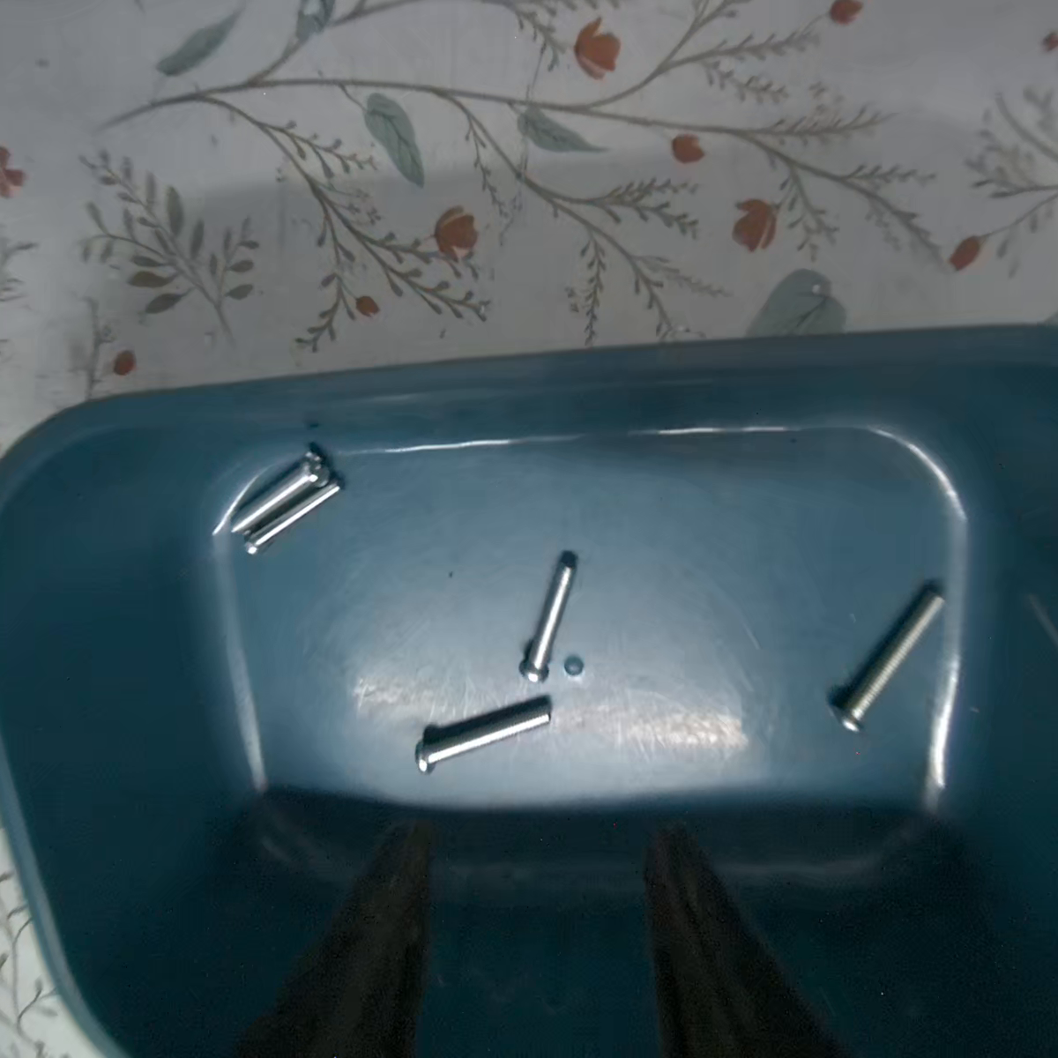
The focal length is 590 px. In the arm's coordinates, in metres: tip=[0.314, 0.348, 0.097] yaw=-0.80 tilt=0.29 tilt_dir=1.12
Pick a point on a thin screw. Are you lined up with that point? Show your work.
Thin screw: pixel (539, 651)
Going straight down, the gripper lands at: (579, 644)
Gap right in the image: about -0.012 m
Gap up in the image: about -0.001 m
Image right, in the arm's axes = (cos(yaw), sin(yaw)) = (cos(-0.80), sin(-0.80)) = (0.697, -0.717)
Image up, in the arm's axes = (-sin(yaw), cos(yaw)) = (0.717, 0.697)
Move = gap right * image right + gap up * image up = -0.012 * (0.697, -0.717) + (-0.001) * (0.717, 0.697) = (-0.009, 0.008) m
Target = tip + move = (0.314, 0.348) + (-0.009, 0.008) = (0.305, 0.356) m
Length of the move = sqrt((-0.009)^2 + 0.008^2) = 0.012 m
Lined up (within 0.02 m)? 0.012 < 0.02, so yes
